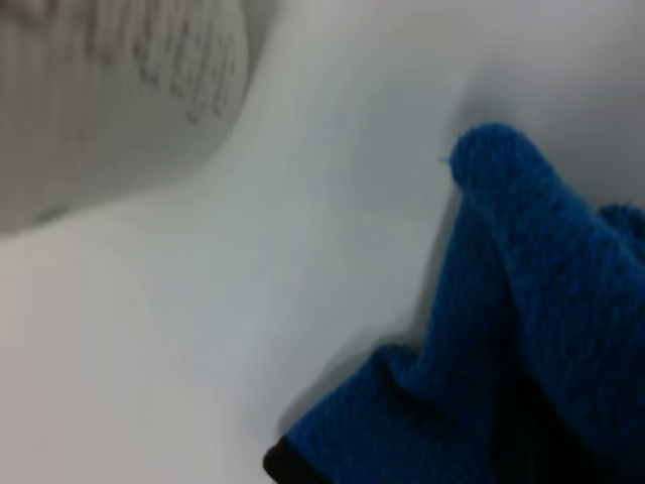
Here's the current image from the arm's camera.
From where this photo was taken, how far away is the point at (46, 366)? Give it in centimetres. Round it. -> Roughly 16cm
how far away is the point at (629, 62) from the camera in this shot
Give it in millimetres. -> Roughly 126mm
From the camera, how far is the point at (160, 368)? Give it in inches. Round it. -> Roughly 6in
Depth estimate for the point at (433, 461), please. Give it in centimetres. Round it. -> Roughly 13cm
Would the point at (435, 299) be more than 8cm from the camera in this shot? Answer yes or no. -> Yes
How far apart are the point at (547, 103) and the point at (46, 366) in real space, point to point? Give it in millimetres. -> Roughly 136mm
